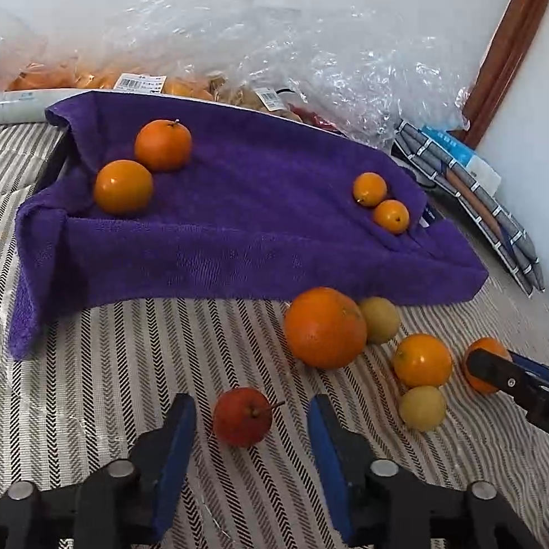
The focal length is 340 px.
How wide is the small red fruit seen at (243, 413), for grasping purposes, in centimeters?
=> I'd put it at 2.2 cm.
Can I get the width of the large round orange seen at (326, 332), in centimeters?
=> Approximately 3.8 cm.
whats closer to the camera the large round orange seen at (326, 332) or the purple terry towel seen at (261, 216)
=> The large round orange is closer to the camera.
